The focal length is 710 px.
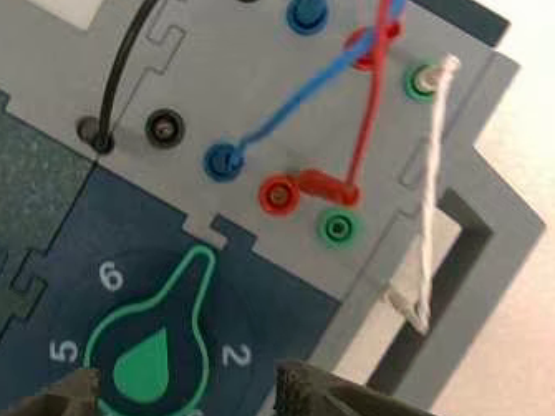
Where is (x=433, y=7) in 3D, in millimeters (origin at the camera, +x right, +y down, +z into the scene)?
(50, -66, 255)

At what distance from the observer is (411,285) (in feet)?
0.862

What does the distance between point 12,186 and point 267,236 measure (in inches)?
3.59

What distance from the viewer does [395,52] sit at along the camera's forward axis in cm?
25.3

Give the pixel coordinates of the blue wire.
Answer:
(307, 5)

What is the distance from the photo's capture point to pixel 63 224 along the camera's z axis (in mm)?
240

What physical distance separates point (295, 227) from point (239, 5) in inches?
3.06

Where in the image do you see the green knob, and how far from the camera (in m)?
[148,353], 0.225 m

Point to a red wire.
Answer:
(371, 103)

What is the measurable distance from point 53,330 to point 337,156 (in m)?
0.117

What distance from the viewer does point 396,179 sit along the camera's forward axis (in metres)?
0.255

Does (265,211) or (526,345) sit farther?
(526,345)

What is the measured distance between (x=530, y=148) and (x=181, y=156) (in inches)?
6.72

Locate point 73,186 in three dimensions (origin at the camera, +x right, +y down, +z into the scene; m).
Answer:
(-0.071, -0.008, 0.240)

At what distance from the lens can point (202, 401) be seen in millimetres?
248

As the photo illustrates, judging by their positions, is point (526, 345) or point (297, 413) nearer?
point (297, 413)

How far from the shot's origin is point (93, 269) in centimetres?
24.2

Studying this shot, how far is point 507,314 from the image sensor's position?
34.1 cm

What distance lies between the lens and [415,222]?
25.6 centimetres

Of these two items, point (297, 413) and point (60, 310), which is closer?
point (297, 413)

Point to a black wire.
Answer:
(148, 0)

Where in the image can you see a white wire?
(429,198)
